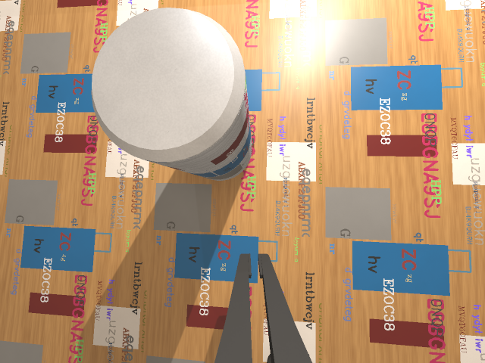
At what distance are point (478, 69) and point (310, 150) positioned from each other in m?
0.180

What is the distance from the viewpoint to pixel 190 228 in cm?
19.0

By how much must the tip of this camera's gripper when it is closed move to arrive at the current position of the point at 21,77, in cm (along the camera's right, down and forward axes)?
(-27.3, -18.2, 7.7)

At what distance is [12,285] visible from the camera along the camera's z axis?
20.1 cm

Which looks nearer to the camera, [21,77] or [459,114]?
[459,114]

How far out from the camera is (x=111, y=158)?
0.661 feet

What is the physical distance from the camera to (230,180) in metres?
0.190

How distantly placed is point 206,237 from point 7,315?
240mm

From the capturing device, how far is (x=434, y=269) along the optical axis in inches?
6.68

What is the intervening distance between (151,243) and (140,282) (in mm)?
42

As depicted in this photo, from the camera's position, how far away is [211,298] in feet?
0.602

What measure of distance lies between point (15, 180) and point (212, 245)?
0.789ft

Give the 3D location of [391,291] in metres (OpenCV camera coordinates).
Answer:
(0.141, 0.104, 0.171)

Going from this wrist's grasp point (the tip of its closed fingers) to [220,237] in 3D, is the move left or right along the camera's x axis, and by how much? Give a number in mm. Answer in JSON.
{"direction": "left", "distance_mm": 32}

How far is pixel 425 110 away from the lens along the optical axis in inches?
7.04

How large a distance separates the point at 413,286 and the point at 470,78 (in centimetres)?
21.1

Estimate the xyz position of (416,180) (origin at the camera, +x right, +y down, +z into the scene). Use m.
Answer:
(0.169, 0.000, 0.176)

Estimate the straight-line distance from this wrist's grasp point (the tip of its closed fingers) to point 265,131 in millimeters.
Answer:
122

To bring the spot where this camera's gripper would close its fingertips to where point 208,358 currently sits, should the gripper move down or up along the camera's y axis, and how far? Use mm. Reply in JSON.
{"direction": "down", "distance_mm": 120}

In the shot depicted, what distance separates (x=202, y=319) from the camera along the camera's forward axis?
0.183 meters

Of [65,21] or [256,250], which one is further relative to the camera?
[65,21]

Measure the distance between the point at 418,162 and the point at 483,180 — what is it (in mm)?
59

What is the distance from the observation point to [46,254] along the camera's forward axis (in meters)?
0.200

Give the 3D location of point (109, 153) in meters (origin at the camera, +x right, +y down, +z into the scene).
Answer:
(-0.148, -0.032, 0.202)
